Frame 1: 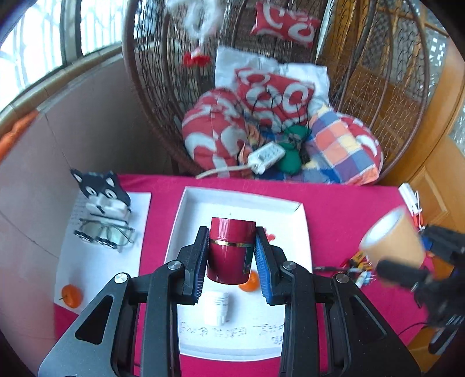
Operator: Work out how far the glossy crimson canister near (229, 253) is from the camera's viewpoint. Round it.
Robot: roughly 10 centimetres
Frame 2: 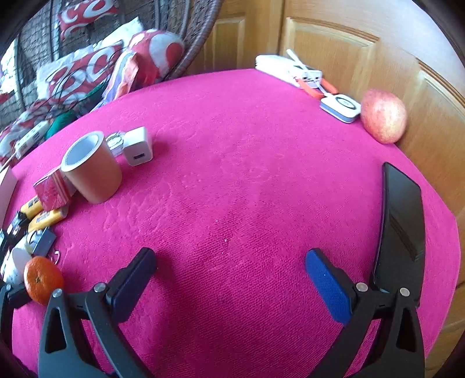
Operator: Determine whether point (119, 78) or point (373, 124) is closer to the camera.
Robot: point (373, 124)
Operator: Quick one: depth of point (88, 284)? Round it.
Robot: roughly 9 centimetres
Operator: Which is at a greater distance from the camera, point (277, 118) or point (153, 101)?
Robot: point (153, 101)
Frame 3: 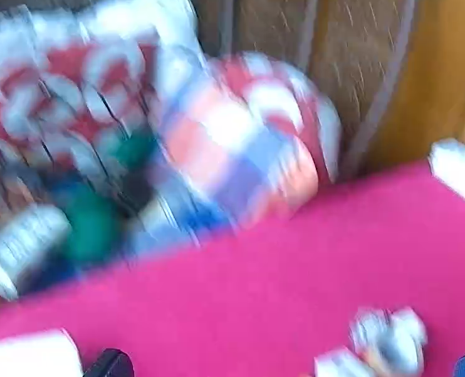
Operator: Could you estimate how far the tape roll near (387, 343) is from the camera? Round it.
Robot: roughly 30 centimetres
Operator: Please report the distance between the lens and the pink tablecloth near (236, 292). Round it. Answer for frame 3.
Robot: roughly 40 centimetres
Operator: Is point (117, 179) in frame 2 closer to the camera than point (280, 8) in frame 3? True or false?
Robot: true
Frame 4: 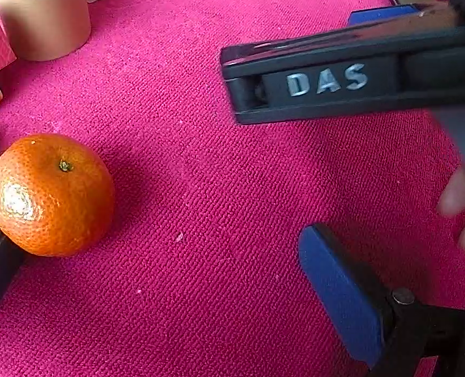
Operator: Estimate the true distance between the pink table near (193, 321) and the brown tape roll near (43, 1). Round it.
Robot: roughly 15 centimetres
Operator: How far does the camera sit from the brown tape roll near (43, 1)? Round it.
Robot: roughly 11 centimetres
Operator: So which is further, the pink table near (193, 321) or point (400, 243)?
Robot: point (400, 243)
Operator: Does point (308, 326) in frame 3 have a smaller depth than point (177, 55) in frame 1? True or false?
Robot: true
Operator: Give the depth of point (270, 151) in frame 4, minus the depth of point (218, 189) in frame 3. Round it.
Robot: -40 centimetres
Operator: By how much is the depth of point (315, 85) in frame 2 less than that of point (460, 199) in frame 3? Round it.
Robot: 26 centimetres
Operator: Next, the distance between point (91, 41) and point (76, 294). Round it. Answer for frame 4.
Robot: roughly 13 centimetres
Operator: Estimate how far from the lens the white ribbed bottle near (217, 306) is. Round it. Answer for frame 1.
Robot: roughly 23 centimetres
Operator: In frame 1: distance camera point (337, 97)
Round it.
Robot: roughly 69 centimetres
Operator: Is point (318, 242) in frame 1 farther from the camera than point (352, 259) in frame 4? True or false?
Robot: true
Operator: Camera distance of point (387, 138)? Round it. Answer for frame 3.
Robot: roughly 73 centimetres
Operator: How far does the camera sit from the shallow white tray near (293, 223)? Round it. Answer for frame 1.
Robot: roughly 38 centimetres
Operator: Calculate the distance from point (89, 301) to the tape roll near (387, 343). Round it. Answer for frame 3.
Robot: roughly 31 centimetres
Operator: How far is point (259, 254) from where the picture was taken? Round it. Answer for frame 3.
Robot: roughly 45 centimetres
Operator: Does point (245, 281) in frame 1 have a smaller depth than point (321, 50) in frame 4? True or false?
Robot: false
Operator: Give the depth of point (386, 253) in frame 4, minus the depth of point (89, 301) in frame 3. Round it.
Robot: -26 centimetres
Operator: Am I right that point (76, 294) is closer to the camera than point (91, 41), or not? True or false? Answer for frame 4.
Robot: true
